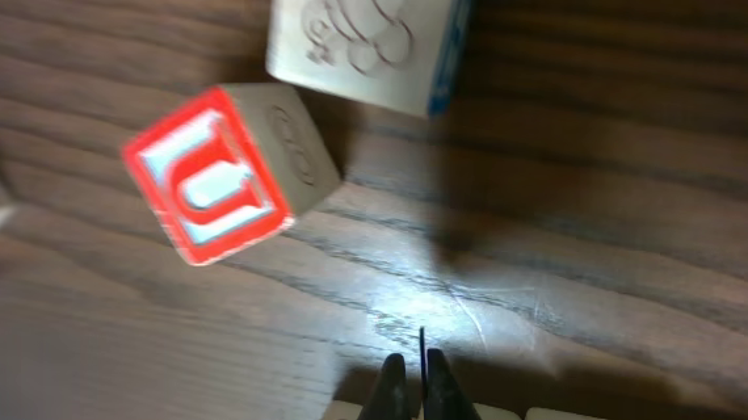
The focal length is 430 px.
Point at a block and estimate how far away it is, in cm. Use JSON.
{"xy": [231, 167], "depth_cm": 8.5}
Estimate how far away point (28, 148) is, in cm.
13.2
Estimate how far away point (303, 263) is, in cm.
12.4
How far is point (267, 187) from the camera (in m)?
0.09
